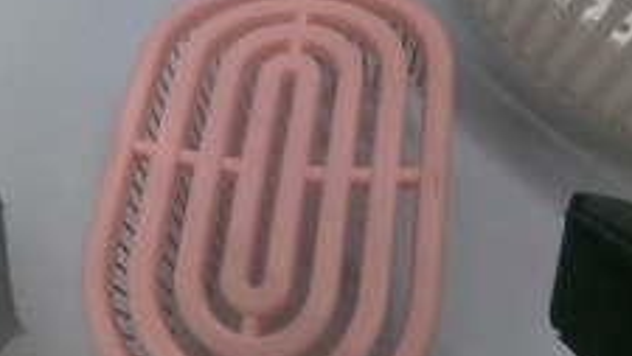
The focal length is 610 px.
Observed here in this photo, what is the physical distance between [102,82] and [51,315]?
70mm

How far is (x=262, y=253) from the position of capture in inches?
5.22

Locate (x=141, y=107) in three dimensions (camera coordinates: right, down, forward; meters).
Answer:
(-0.040, -0.016, 0.136)

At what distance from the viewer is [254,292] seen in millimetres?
124

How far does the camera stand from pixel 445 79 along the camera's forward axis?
13.4cm

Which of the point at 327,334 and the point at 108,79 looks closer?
the point at 327,334

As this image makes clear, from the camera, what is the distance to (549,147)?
0.579 feet

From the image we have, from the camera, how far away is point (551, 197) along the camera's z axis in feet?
0.561

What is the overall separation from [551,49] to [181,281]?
0.369 ft

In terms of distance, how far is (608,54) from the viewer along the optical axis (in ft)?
0.512

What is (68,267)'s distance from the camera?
15.4 cm

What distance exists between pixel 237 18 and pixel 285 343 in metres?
0.080

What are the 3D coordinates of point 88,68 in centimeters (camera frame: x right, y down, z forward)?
(-6.9, -3.3, 17.7)

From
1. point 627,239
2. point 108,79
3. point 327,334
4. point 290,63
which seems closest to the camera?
point 627,239

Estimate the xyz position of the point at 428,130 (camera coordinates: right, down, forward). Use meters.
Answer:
(0.022, -0.010, 0.130)

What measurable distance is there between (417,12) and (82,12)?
0.105 m

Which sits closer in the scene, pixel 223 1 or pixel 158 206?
pixel 158 206

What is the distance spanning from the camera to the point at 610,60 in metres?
0.157

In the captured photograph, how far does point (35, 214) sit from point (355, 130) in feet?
0.297

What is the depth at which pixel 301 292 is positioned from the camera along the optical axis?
0.426 feet

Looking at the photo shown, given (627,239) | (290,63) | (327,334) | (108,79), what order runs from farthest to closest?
(108,79), (290,63), (327,334), (627,239)

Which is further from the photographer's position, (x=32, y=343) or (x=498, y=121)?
(x=498, y=121)

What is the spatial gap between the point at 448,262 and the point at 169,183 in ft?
0.246
